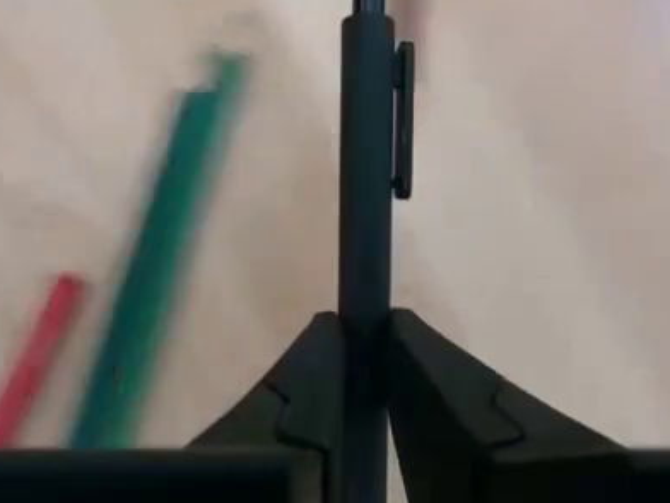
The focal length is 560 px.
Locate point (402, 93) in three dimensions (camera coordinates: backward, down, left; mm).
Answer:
(-104, -30, -13)

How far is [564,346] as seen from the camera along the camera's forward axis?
176 millimetres

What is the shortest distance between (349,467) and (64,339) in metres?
0.091

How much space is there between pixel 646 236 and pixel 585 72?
56mm

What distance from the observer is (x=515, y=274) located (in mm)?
173

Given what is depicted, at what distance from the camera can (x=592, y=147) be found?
0.588 ft

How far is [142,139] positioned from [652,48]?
6.50 inches

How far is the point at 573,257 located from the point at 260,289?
0.098 m

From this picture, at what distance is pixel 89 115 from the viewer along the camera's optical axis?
15.0cm

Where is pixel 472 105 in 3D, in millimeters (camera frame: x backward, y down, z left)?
(-172, -45, -42)

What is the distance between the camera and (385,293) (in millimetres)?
102

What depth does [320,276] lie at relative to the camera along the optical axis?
0.161 metres

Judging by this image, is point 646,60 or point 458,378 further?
point 646,60

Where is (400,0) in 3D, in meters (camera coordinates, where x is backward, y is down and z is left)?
(-0.168, -0.076, -0.020)

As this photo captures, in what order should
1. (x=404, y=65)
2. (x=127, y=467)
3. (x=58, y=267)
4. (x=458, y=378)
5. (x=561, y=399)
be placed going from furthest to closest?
1. (x=561, y=399)
2. (x=58, y=267)
3. (x=404, y=65)
4. (x=458, y=378)
5. (x=127, y=467)

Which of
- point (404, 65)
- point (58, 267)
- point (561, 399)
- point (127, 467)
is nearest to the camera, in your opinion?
point (127, 467)

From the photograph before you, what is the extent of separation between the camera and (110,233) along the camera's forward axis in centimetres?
15.0

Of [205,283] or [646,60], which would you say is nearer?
[205,283]

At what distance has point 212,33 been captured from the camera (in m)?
0.157

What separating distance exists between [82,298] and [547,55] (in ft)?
0.520

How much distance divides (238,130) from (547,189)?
9.7 cm

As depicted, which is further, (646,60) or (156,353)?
(646,60)

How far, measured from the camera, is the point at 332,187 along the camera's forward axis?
0.533 ft
